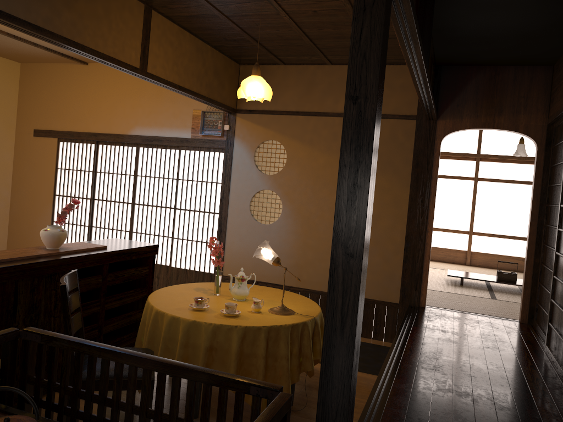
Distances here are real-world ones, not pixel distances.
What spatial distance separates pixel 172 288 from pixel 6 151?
4.59 meters

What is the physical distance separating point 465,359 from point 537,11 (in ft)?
8.52

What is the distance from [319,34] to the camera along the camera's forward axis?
4.55 m

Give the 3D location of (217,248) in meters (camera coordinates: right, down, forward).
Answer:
(-0.51, 0.41, 3.89)

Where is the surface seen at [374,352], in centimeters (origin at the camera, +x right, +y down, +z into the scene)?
(94, 158, 494)

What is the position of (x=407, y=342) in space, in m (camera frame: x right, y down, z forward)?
(1.01, 1.17, 3.91)

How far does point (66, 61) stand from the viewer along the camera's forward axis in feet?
22.1

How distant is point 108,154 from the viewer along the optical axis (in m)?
9.06

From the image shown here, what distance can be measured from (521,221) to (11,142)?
11603 millimetres

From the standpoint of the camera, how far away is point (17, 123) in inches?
282

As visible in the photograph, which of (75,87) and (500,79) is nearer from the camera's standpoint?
(500,79)

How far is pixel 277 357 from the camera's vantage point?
10.5 ft

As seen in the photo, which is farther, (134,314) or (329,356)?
(134,314)

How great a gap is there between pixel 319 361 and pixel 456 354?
1.06 meters

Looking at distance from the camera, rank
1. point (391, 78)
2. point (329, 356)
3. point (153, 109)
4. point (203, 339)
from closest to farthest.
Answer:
point (329, 356) < point (203, 339) < point (391, 78) < point (153, 109)

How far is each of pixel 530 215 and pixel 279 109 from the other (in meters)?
2.94

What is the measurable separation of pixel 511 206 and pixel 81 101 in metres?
10.7

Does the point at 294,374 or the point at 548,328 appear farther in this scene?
the point at 548,328

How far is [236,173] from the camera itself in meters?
5.97

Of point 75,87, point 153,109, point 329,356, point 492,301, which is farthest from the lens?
point 75,87

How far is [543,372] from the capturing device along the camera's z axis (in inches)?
137

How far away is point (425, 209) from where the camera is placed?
5.21 meters

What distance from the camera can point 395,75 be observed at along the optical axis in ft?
17.5
